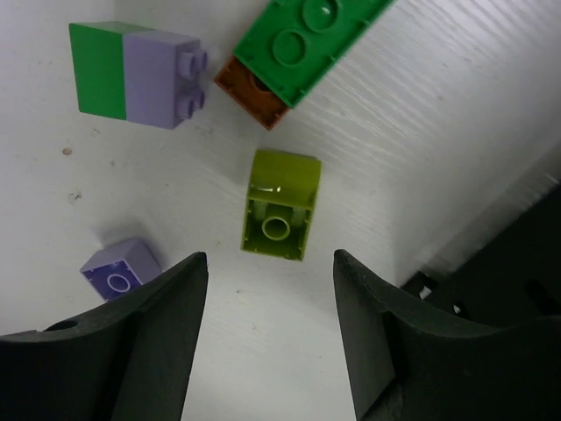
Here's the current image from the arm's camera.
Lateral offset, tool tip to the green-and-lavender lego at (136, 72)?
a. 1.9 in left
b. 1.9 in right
a
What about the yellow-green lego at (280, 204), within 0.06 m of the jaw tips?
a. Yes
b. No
a
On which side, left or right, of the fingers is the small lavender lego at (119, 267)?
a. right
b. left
b
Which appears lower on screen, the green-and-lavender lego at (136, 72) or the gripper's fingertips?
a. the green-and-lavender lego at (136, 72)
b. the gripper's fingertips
b
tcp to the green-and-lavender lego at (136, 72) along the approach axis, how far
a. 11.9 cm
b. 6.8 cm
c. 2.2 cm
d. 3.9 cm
d
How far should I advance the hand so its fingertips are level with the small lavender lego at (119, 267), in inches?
0.7 in
